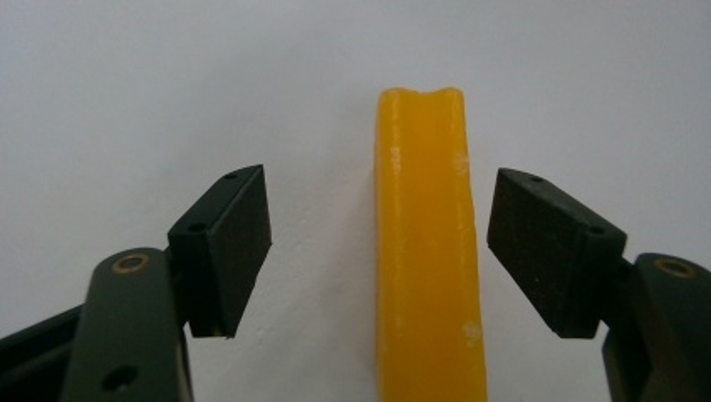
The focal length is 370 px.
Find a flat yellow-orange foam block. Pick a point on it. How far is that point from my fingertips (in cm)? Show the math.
Where the fingertips would meet: at (371, 185), depth ≈ 10.8 cm
Flat yellow-orange foam block: at (428, 252), depth ≈ 11.4 cm
Ahead = object depth - fingertip depth = 11.4 - 10.8 = 0.6 cm
Right of the fingertips ≈ 1.8 cm
Down from the fingertips ≈ 2.1 cm
Straight-line distance = √(ahead² + right² + down²) = √(0.6² + 1.8² + 2.1²) = 2.8 cm
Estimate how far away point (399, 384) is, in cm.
10.4
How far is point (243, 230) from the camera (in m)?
0.090
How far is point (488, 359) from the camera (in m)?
0.163
